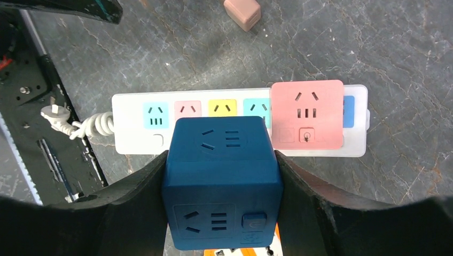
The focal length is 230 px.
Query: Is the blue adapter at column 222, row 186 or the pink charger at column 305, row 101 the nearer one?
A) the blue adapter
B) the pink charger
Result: A)
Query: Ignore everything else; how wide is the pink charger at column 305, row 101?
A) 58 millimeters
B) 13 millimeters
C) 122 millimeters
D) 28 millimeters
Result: A)
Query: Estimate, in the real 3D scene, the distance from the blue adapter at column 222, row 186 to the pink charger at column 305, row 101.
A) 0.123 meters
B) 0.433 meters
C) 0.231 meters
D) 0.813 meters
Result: A)
